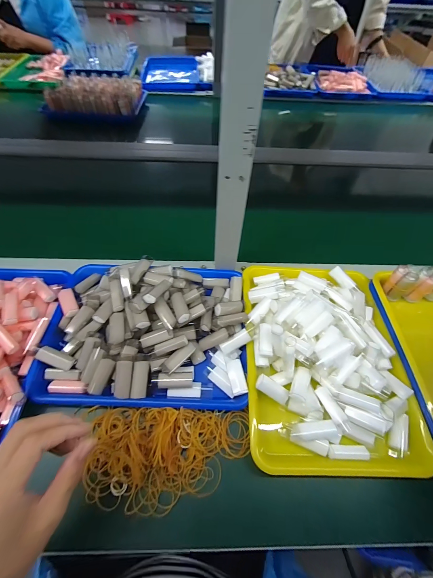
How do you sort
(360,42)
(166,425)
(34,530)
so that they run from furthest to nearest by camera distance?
(360,42)
(166,425)
(34,530)

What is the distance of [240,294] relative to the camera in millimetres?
467

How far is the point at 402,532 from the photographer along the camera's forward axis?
35.8cm

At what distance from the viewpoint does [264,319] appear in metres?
0.43

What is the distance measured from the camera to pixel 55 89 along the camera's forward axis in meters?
0.81

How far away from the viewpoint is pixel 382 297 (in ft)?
1.48

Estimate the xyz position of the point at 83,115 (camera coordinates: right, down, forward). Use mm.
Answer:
(-441, -577, 848)

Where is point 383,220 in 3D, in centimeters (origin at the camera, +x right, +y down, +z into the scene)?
(129.8, -52.9, 198.1)

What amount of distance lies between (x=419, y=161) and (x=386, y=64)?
1021 mm

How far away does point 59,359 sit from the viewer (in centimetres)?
37.3

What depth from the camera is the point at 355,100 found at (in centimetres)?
102.6

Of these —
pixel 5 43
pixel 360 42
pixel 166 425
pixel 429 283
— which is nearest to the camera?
pixel 166 425

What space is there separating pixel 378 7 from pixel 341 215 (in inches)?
49.71

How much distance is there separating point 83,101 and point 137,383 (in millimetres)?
907

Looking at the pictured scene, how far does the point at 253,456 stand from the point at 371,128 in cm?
281.2

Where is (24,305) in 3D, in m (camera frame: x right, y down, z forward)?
(-0.319, 0.027, 0.423)

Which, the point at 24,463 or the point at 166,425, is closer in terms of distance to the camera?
the point at 24,463

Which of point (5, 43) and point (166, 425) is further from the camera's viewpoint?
point (5, 43)

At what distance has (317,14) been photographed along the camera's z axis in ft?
3.24

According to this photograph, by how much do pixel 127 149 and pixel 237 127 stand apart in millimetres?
2207

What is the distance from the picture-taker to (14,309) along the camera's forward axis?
39.9cm

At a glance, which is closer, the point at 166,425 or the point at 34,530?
the point at 34,530

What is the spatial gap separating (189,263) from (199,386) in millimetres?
239
